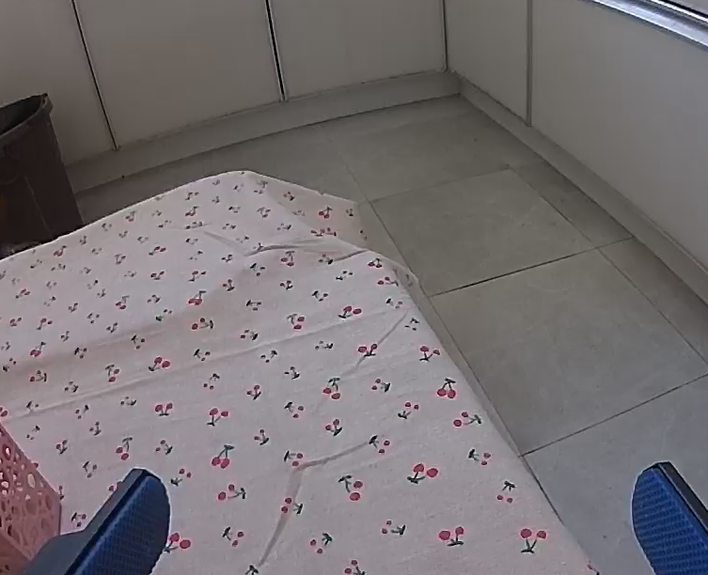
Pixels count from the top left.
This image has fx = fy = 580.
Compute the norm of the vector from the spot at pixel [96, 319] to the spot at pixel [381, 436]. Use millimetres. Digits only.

272

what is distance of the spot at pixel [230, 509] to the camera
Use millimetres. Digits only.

317

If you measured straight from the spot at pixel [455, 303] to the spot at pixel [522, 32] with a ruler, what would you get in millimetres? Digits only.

528

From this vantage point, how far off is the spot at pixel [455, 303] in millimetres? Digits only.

818

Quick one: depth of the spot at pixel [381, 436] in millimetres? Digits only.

345

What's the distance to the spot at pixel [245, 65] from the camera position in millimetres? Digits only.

1201

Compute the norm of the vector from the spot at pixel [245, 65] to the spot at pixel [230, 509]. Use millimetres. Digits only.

1093

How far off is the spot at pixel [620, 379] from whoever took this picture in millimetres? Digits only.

667

